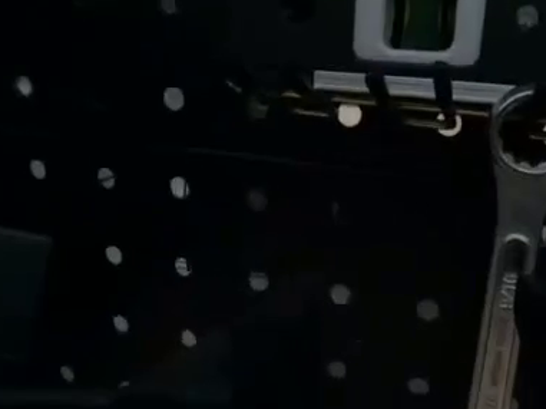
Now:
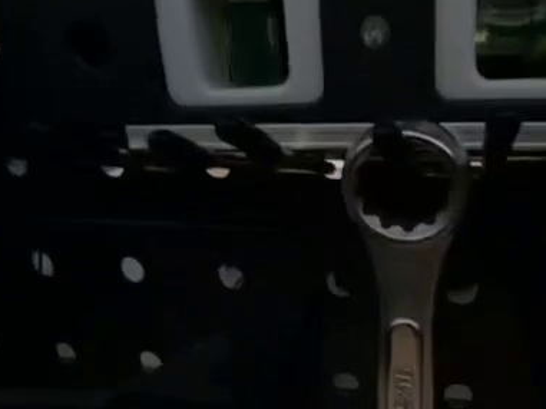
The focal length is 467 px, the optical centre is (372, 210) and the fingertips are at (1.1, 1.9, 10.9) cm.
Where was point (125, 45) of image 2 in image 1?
[326, 8]
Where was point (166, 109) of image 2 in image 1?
[350, 61]
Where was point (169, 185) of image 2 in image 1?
[305, 130]
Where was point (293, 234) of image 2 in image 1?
[403, 180]
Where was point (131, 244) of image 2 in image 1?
[258, 179]
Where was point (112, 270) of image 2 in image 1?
[238, 199]
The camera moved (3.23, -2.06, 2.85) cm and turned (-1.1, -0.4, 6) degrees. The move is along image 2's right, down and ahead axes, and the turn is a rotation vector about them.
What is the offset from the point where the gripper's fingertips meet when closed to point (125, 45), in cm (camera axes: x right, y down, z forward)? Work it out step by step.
In image 1: (326, 8)
Lens distortion: small
With the camera's turn undone = (326, 8) rotated by (1.1, 0.4, -6) degrees = (307, 3)
Parallax in x = 307 - 125 = 182 px
Pixels from centre = 307 - 372 = -65 px
Depth = (focal length * move right - pixels from centre * move ahead) / parallax = (467 * 3.23 - (-65) * 2.85) / 182 = (1508.41 - (-185.25)) / 182 = 1693.66 / 182 = 9.3 cm
Right of the camera = (x - centre x) * depth / focal length = (125 - 372) * 9.3 / 467 = -4.9 cm
Down from the camera = (y - centre y) * depth / focal length = (45 - 210) * 9.3 / 467 = -3.3 cm
Offset = (right, down, depth) - fingertips = (-4.9, -3.3, 9.3) - (1.1, 1.9, 10.9) = (-6.0, -5.2, -1.6) cm
Between the fingers? no
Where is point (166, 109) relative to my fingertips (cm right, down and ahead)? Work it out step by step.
In image 1: (350, 61)
Lens distortion: small
With the camera's turn undone = (350, 61) rotated by (1.1, 0.4, -6) degrees = (337, 54)
Parallax in x = 337 - 166 = 171 px
Pixels from centre = 337 - 372 = -35 px
Depth = (focal length * move right - pixels from centre * move ahead) / parallax = (467 * 3.23 - (-35) * 2.85) / 171 = (1508.41 - (-99.75)) / 171 = 1608.16 / 171 = 9.4 cm
Right of the camera = (x - centre x) * depth / focal length = (166 - 372) * 9.4 / 467 = -4.1 cm
Down from the camera = (y - centre y) * depth / focal length = (109 - 210) * 9.4 / 467 = -2.0 cm
Offset = (right, down, depth) - fingertips = (-4.1, -2.0, 9.4) - (1.1, 1.9, 10.9) = (-5.2, -3.9, -1.5) cm
Between the fingers? no
